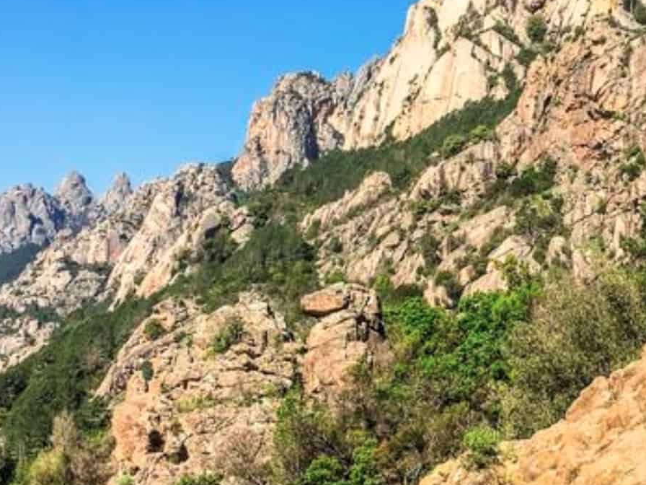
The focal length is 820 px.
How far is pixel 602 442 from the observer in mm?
15080

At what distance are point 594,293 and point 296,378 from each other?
19361 millimetres

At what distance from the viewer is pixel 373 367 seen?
46.0 m

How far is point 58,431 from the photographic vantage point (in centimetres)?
8339

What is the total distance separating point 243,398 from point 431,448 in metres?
13.3

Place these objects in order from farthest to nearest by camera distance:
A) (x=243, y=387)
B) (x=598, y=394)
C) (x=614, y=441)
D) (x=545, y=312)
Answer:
(x=243, y=387)
(x=545, y=312)
(x=598, y=394)
(x=614, y=441)

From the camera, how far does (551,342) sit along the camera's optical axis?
33.3 meters

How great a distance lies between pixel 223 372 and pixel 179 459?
7377mm

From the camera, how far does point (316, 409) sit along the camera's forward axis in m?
41.4

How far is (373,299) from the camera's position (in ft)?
176

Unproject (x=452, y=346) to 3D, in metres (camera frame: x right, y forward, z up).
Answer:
(7.84, 48.58, -6.30)

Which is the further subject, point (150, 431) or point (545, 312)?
point (150, 431)

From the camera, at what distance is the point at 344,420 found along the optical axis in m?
40.1

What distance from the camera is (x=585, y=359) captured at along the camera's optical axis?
31.8 meters

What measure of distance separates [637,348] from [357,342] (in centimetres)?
2093

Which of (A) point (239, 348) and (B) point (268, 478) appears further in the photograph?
(A) point (239, 348)

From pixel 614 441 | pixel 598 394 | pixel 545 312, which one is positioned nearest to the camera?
pixel 614 441

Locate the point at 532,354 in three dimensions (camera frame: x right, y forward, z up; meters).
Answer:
(9.15, 34.68, -4.90)

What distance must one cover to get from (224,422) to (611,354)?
20.8m

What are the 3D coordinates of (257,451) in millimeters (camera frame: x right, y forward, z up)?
(-3122, 40406, -10205)

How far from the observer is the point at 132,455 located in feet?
159

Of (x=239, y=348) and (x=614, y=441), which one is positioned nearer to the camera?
(x=614, y=441)

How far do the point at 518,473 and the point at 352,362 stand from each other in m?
29.3
